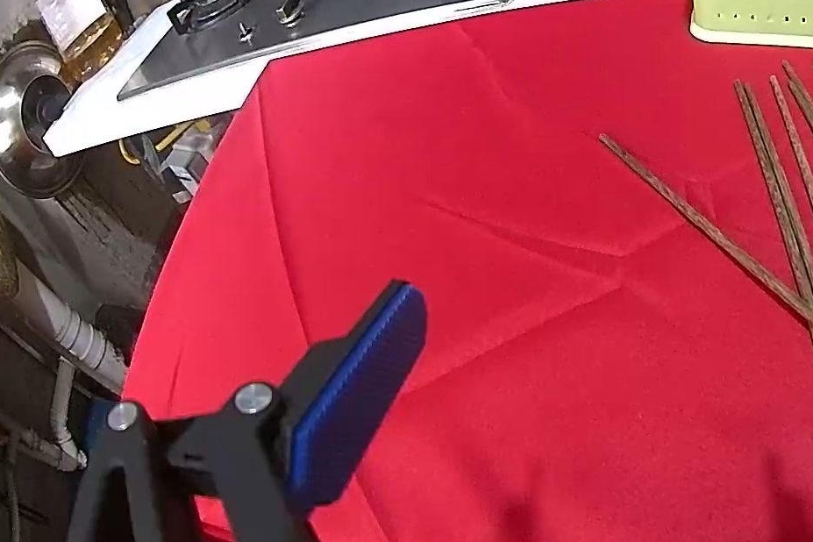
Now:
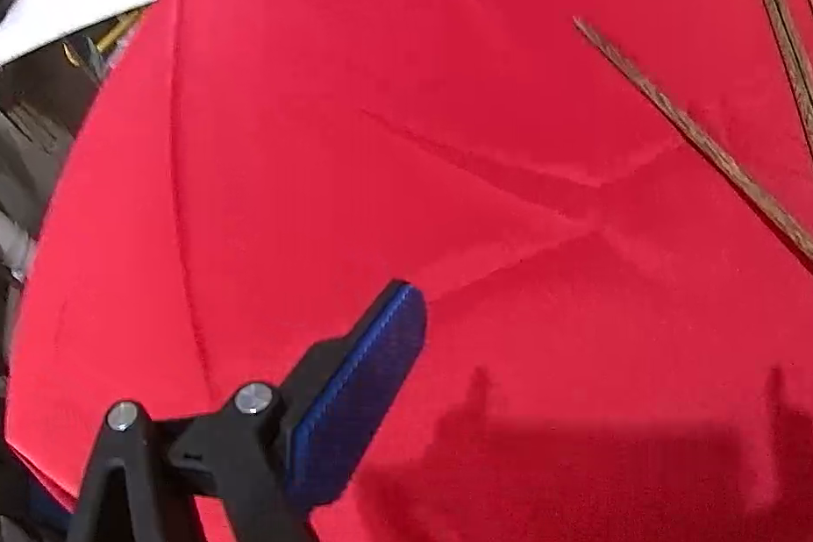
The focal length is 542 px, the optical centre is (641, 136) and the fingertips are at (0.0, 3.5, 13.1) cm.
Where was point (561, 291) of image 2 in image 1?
[597, 333]
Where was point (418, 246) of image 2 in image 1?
[485, 304]
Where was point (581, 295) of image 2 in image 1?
[612, 335]
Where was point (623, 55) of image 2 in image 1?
[636, 159]
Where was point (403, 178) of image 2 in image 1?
[471, 257]
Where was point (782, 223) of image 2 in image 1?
[756, 272]
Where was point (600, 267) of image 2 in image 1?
[627, 314]
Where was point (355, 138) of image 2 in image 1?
[430, 227]
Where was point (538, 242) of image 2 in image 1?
[577, 298]
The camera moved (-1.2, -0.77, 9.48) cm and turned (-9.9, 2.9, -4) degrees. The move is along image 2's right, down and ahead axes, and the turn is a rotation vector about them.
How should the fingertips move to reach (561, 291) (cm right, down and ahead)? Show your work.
Match in image 1: (597, 333)
Lens distortion: small
With the camera's turn undone = (597, 333) rotated by (9.9, -2.9, 4) degrees = (562, 229)
Disparity in y = 229 - 291 = -62 px
Pixels from centre = 229 - 136 = 93 px
Depth = (focal length × move down - pixels from centre × move ahead) / disparity = (542 × (-0.77) - 93 × 9.48) / (-62) = (-417.34 - 881.64) / (-62) = -1298.98 / (-62) = 21.0 cm
Right of the camera ≈ -3.2 cm
Down from the camera ≈ 6.2 cm
From the fingertips = (right, down, depth) - fingertips = (-3.2, 6.2, 21.0) - (0.0, 3.5, 13.1) = (-3.2, 2.7, 7.9) cm
Between the fingers? no
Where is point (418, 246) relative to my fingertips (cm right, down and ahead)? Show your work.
Match in image 1: (485, 304)
Lens distortion: too large to triangulate
Depth by eye ≈ 21.1 cm
Right of the camera ≈ -9.4 cm
Down from the camera ≈ 4.6 cm
From the fingertips = (right, down, depth) - fingertips = (-9.4, 4.6, 21.1) - (0.0, 3.5, 13.1) = (-9.4, 1.1, 8.0) cm
Between the fingers? no
